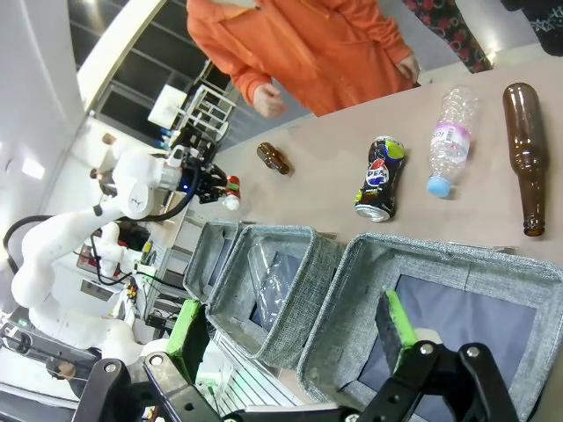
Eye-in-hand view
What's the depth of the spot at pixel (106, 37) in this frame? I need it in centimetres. I'd say 460.3 cm.
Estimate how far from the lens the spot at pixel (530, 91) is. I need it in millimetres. Its depth is about 281 mm.
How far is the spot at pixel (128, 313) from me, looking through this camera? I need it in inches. 89.5 in from the camera.
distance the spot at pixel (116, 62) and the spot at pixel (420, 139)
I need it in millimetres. Just about 6154 mm.
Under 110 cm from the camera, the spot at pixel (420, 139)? Yes.
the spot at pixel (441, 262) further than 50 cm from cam No.
